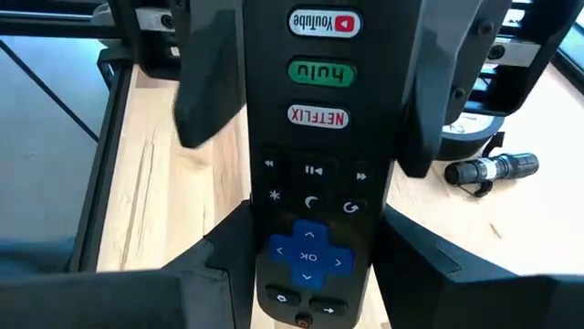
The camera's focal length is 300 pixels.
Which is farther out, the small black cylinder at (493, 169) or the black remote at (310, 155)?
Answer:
Measured from the camera, the farther of the small black cylinder at (493, 169) and the black remote at (310, 155) is the small black cylinder.
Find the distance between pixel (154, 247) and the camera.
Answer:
Pixel (154, 247) sits 271 millimetres from the camera.
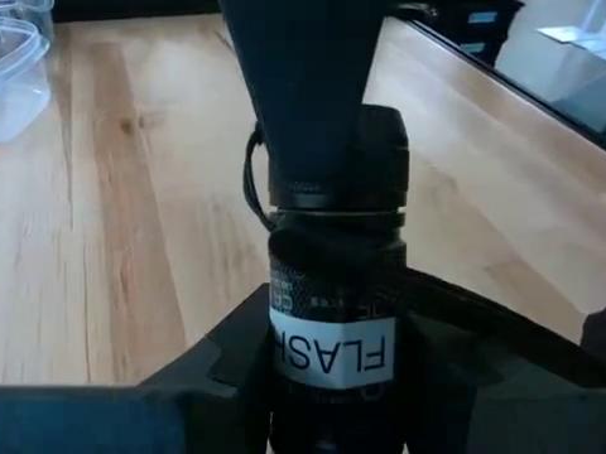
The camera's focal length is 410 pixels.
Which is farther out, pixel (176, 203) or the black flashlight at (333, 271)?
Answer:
Measured from the camera, the farther of pixel (176, 203) and the black flashlight at (333, 271) is pixel (176, 203).
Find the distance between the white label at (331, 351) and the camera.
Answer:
The white label at (331, 351) sits 73 millimetres from the camera.
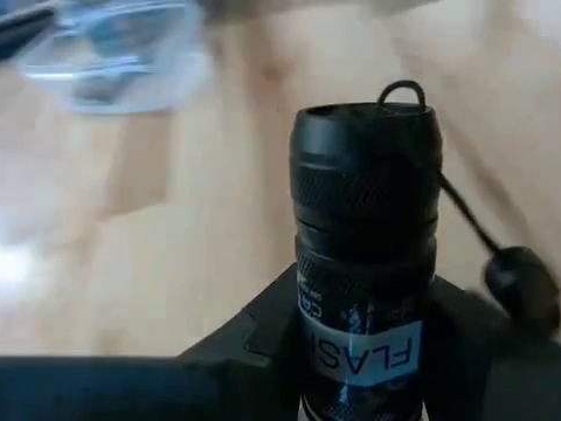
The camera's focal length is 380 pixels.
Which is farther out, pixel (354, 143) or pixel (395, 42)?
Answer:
Measured from the camera, the farther of pixel (354, 143) and pixel (395, 42) is pixel (395, 42).
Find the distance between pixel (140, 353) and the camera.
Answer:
Pixel (140, 353) sits 176 millimetres from the camera.
